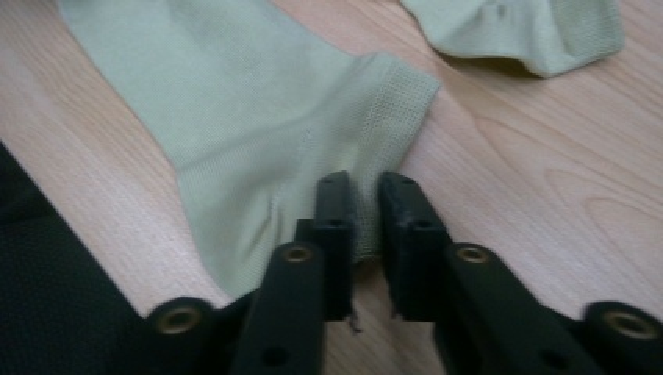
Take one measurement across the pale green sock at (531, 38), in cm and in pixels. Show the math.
True size ≈ 7.2 cm
Endpoints: (427, 38), (623, 38)
Size in pixels = 623 − 427 = 196 px
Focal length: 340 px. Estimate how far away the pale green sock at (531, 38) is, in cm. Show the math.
Distance = focal length × true size / size in pixels = 340 × 7.2 / 196 = 12.5 cm
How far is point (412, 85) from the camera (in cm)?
11.0
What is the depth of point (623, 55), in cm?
13.2
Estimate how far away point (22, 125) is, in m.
0.13
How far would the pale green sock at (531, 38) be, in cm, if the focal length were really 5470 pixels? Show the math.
Distance = focal length × true size / size in pixels = 5470 × 7.2 / 196 = 200.9 cm
